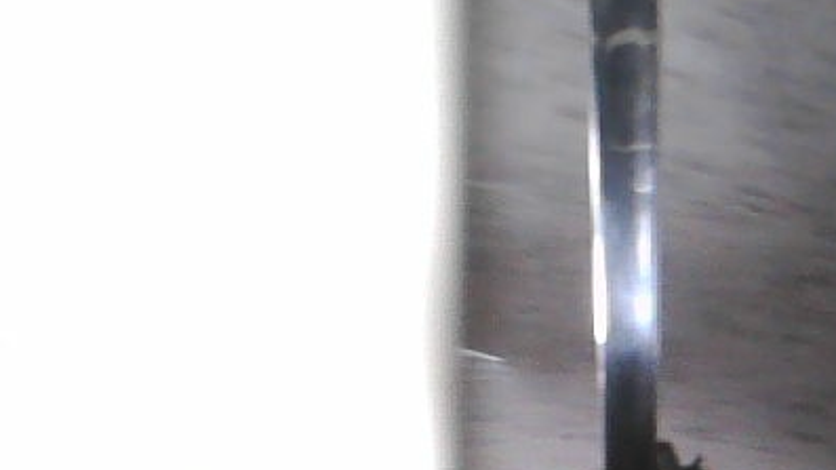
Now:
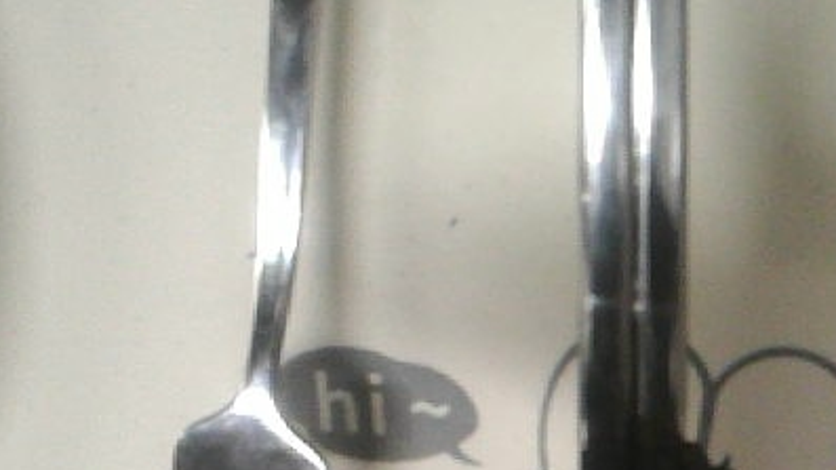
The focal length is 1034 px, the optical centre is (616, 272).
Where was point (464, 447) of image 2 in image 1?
out of view
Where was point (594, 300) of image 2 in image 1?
moved
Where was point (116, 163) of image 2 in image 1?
out of view
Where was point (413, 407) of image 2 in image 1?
out of view
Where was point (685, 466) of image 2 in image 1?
on the gripper
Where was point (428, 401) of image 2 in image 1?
out of view
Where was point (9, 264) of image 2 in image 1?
out of view
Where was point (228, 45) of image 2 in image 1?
out of view
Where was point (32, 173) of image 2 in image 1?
out of view
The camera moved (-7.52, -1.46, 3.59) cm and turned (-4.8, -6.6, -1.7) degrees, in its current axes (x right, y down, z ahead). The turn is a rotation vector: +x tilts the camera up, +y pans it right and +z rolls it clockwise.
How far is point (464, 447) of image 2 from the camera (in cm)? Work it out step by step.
Match in image 1: out of view, so can't triangulate
Estimated depth ≈ 16.1 cm
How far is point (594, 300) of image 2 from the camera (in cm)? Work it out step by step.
Match in image 1: it moved, so can't triangulate
Estimated depth ≈ 11.2 cm
